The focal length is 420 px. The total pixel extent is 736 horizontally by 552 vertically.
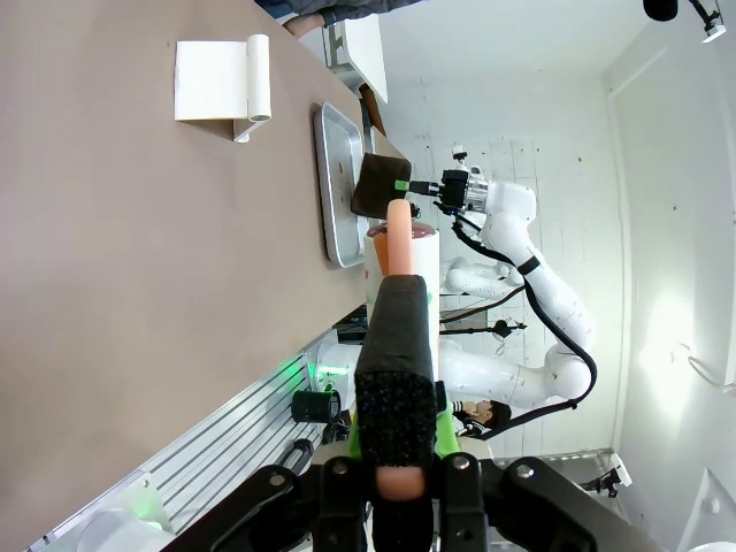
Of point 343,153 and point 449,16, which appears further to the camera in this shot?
point 449,16

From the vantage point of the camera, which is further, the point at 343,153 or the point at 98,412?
the point at 343,153

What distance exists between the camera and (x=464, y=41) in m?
2.83

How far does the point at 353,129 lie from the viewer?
1.04 meters

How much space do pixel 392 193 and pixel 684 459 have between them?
2.87 m

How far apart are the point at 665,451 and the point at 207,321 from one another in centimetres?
347.6

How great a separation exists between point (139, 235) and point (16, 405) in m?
0.20

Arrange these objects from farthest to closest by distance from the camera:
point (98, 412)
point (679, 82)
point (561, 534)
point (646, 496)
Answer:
point (646, 496) > point (679, 82) > point (98, 412) > point (561, 534)

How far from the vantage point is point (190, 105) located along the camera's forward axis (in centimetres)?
40.9

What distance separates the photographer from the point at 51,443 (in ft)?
0.77

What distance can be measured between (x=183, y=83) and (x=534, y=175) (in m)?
3.64

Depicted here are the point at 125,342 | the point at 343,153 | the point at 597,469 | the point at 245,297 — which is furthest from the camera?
the point at 597,469

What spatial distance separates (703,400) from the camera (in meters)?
2.01

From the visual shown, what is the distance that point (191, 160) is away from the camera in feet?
1.44

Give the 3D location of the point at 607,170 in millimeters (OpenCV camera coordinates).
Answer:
(2192, -1020, 3295)

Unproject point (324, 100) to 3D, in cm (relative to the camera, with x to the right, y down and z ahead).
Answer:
(-9.9, -41.8, 89.8)

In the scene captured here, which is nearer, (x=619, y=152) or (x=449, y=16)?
(x=449, y=16)

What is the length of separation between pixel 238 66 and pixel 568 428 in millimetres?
4462

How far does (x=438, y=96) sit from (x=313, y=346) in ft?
10.71

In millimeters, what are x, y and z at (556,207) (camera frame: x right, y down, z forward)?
(1720, -684, 3521)

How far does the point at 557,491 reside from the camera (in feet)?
0.27

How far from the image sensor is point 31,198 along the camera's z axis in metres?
0.24

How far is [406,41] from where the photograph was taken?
9.499ft
